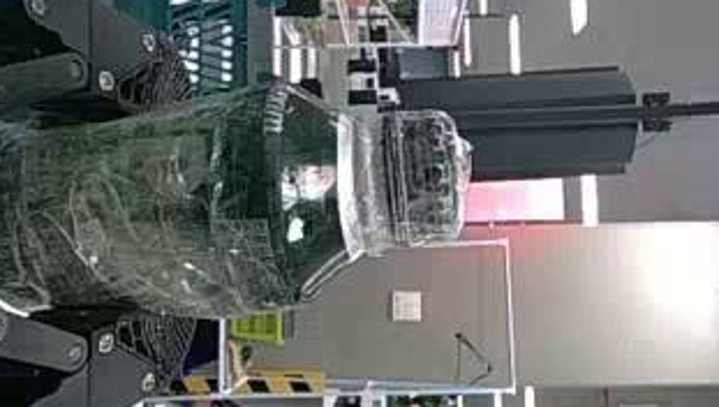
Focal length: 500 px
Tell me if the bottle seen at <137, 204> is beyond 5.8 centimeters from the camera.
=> Yes.
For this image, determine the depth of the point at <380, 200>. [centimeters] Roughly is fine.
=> Somewhere near 13 centimeters.
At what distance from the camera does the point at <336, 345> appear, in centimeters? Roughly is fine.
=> It's about 219 centimeters away.
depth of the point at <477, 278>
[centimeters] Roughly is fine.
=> 217 centimeters or so.
